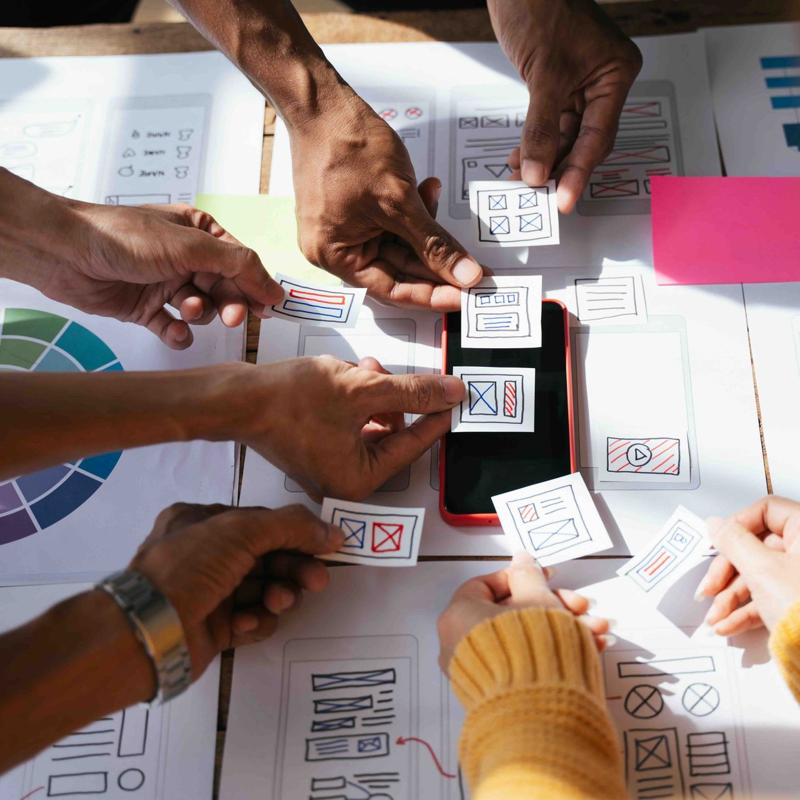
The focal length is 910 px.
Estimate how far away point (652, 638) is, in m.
0.48
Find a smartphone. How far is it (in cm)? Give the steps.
Position in the image: (509, 451)
Edges: (471, 523), (557, 300)
Size in the image = √((557 − 471)² + (523 − 300)²) = 239 px
Real size ≈ 13.6 cm
Depth = focal length × real size / size in the image = 910 × 13.6 / 239 = 51.8 cm
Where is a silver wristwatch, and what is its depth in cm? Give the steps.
Position in the image: (153, 630)
Edges: (123, 570), (183, 691)
Size in the image = √((183 − 123)² + (691 − 570)²) = 135 px
Real size ≈ 6.0 cm
Depth = focal length × real size / size in the image = 910 × 6.0 / 135 = 40.4 cm
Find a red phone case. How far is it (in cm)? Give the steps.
Position in the image: (442, 442)
Edges: (449, 523), (567, 307)
Size in the image = √((567 − 449)² + (523 − 307)²) = 246 px
Real size ≈ 13.6 cm
Depth = focal length × real size / size in the image = 910 × 13.6 / 246 = 50.3 cm
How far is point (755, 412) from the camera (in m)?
0.54
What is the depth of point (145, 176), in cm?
62.2
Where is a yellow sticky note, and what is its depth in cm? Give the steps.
Position in the image: (266, 232)
Edges: (199, 194), (338, 284)
Size in the image = √((338 − 199)² + (284 − 194)²) = 166 px
Real size ≈ 10.9 cm
Depth = focal length × real size / size in the image = 910 × 10.9 / 166 = 59.8 cm
